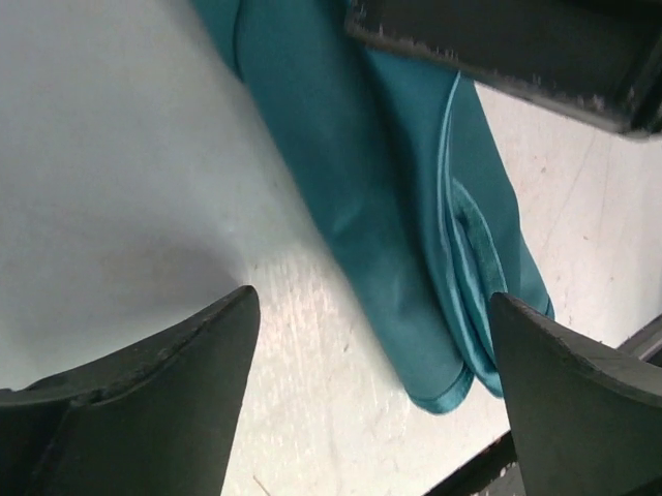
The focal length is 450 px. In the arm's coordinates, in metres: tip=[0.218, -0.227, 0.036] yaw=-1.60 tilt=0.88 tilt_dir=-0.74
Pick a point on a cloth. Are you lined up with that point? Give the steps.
Cloth: at (373, 116)
Going straight down, the gripper lands at: (325, 280)
Error right in the picture ≈ 0.007 m
Error up in the picture ≈ 0.061 m
Picture right, in the arm's axes = (cos(yaw), sin(yaw)) = (cos(-1.60), sin(-1.60)) = (-0.029, -1.000)
Picture up, in the arm's axes = (-sin(yaw), cos(yaw)) = (1.000, -0.029)
Move = error right × picture right + error up × picture up = 0.007 × (-0.029, -1.000) + 0.061 × (1.000, -0.029) = (0.061, -0.009) m
New position = tip + move = (0.218, -0.227) + (0.061, -0.009) = (0.279, -0.236) m
Length of the move = √(0.061² + (-0.009)²) = 0.062 m
Lined up (within 0.02 m)? 0.062 ≥ 0.02, so no
